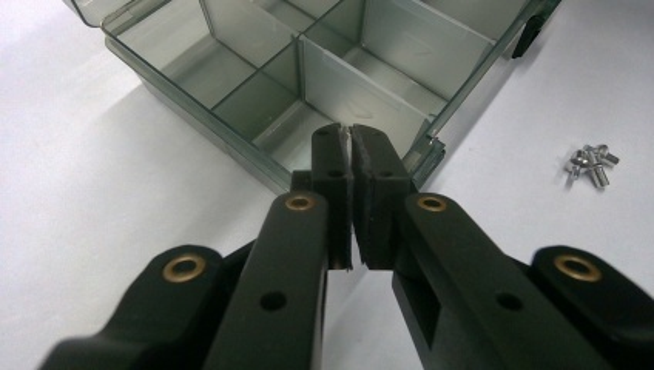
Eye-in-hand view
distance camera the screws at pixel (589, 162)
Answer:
~158 millimeters
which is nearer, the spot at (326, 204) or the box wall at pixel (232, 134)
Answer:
the spot at (326, 204)
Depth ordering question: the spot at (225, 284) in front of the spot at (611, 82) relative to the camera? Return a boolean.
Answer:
true
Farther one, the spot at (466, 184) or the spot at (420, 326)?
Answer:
the spot at (466, 184)
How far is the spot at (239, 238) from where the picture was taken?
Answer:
~142 millimeters
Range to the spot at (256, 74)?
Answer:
~127 millimeters
